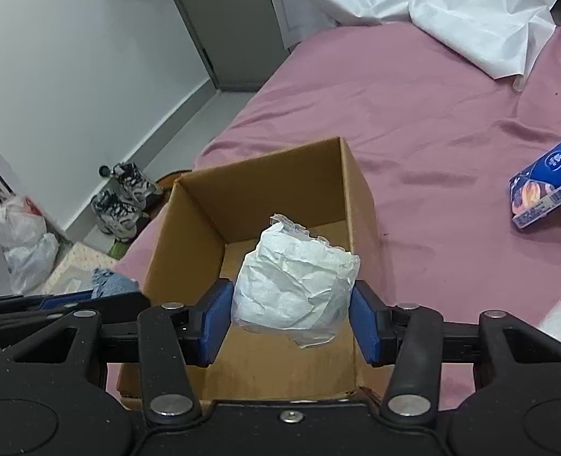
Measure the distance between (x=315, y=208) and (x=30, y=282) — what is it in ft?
4.105

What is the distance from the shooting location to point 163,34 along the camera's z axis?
144.1 cm

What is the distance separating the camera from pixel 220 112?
1596mm

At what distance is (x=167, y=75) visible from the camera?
1.516m

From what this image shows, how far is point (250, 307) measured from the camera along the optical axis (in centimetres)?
13.0

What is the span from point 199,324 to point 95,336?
0.029m

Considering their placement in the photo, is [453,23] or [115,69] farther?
[115,69]

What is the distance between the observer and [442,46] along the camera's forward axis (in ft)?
1.662

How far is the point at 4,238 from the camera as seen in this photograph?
115.2 centimetres

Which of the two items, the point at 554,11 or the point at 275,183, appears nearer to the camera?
the point at 275,183

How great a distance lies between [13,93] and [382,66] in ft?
3.700

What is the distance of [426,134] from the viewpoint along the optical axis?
40.8cm

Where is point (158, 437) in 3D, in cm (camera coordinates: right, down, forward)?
(-1.8, 3.1, 5.2)

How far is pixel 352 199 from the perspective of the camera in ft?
0.863

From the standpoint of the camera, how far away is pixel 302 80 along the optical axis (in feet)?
1.874

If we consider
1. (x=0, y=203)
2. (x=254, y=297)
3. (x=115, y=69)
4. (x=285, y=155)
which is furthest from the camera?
(x=115, y=69)

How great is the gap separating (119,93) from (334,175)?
1292 millimetres

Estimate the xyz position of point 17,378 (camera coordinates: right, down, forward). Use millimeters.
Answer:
(-47, 28, 58)

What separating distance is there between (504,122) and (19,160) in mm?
1319

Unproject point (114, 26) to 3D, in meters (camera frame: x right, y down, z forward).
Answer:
(-0.611, -0.716, 1.259)

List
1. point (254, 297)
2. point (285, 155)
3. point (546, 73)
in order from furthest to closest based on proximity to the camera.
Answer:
point (546, 73), point (285, 155), point (254, 297)

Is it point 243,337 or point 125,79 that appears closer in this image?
point 243,337

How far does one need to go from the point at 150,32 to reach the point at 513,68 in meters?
1.388
